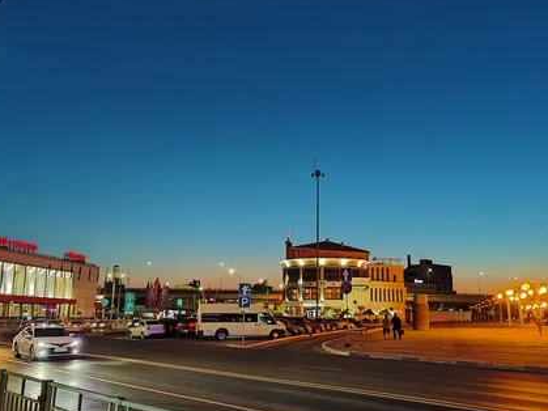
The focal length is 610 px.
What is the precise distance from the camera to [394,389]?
16712mm

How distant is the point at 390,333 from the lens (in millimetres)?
57144

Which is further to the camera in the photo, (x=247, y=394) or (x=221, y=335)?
(x=221, y=335)

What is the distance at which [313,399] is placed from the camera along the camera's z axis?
14.6m

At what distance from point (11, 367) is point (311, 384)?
12387mm

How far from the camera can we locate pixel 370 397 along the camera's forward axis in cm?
1505

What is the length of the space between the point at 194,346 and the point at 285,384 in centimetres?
2253

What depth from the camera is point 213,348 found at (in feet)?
118

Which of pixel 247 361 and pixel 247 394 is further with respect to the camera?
pixel 247 361

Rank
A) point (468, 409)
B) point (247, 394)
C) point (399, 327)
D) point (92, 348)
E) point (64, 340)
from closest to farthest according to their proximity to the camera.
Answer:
point (468, 409)
point (247, 394)
point (64, 340)
point (92, 348)
point (399, 327)

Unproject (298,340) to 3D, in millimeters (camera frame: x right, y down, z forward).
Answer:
(1967, 10413, 46929)

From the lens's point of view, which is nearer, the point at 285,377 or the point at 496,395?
the point at 496,395

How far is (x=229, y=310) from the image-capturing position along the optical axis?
49.6 m

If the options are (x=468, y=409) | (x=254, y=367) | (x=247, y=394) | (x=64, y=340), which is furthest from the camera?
(x=64, y=340)

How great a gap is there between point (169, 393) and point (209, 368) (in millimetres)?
7328

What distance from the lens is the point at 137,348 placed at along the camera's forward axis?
35627mm

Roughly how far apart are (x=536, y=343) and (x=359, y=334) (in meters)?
22.4

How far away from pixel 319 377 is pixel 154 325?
1362 inches

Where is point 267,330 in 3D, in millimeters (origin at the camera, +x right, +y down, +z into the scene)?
(-462, 10134, 49675)

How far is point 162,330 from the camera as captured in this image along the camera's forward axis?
5268 centimetres

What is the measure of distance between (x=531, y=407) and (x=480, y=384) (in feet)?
16.2

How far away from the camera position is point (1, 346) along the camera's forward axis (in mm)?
38557

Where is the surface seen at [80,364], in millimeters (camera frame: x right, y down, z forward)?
(-7525, 6227, 24545)
